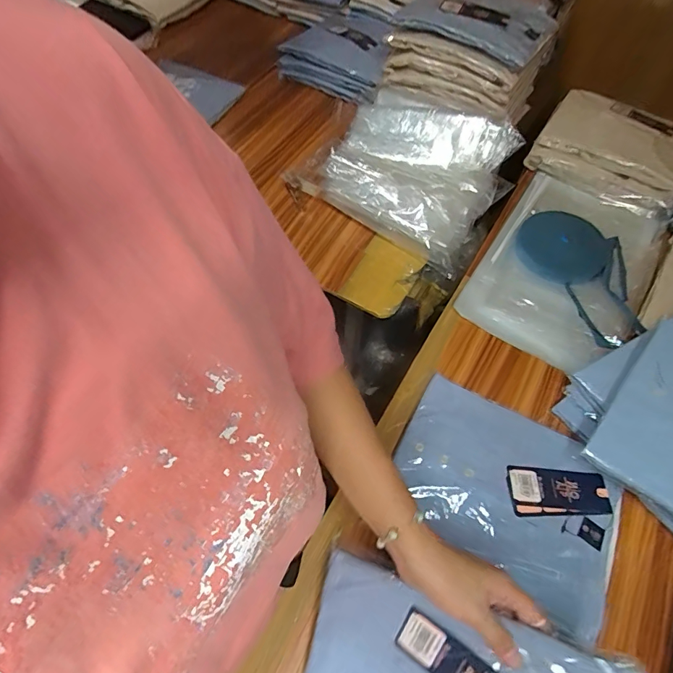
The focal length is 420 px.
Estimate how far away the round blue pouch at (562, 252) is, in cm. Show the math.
Endpoints: (514, 247), (611, 247)
True size ≈ 15.6 cm
Size in the image = 611 - 514 = 97 px
Distance from the camera = focal length × true size / size in the image = 420 × 15.6 / 97 = 67.5 cm
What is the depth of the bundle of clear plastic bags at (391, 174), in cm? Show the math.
Endpoints: (290, 170), (458, 269)
True size ≈ 33.4 cm
Size in the image = √((458 - 290)² + (269 - 170)²) = 195 px
Distance from the camera = focal length × true size / size in the image = 420 × 33.4 / 195 = 71.9 cm
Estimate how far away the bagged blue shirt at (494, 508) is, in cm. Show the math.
Endpoints: (408, 422), (610, 574)
True size ≈ 29.9 cm
Size in the image = √((610 - 408)² + (574 - 422)²) = 253 px
Distance from the camera = focal length × true size / size in the image = 420 × 29.9 / 253 = 49.6 cm
